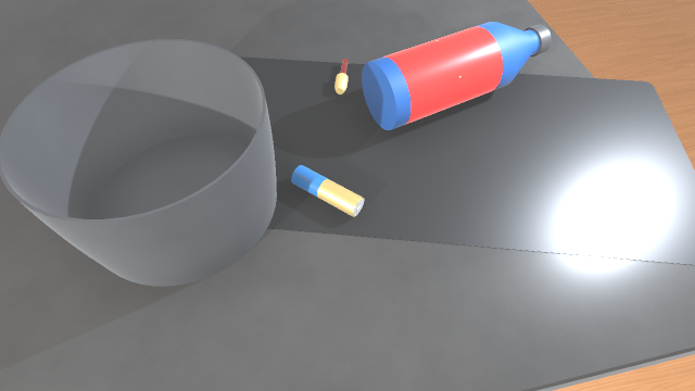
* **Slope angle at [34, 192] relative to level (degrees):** 88
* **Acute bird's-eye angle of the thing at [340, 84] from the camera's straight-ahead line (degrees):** 7
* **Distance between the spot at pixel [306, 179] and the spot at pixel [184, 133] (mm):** 141
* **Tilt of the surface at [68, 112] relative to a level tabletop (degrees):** 88
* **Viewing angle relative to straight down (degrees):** 36
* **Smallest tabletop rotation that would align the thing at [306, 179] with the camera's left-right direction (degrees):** 34
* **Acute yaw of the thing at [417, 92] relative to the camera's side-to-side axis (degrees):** 27
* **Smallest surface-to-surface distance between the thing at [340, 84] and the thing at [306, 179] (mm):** 110
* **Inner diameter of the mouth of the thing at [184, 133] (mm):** 168
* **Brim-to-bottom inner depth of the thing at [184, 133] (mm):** 101
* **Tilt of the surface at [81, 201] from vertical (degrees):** 6
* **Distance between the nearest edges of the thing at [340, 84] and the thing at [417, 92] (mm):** 26
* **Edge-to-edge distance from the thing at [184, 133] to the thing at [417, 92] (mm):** 111
